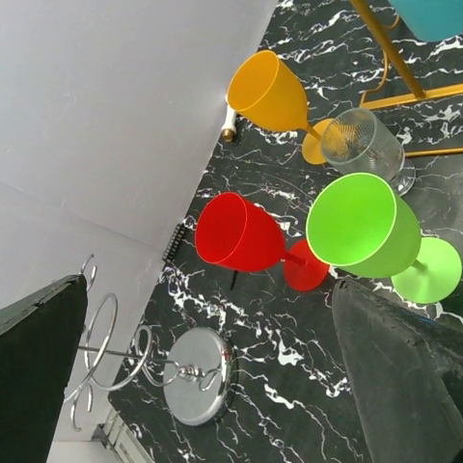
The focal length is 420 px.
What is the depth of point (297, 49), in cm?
73.8
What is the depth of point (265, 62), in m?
0.52
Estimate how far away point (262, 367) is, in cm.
56.6
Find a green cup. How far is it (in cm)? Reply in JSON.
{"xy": [362, 222], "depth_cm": 39.5}
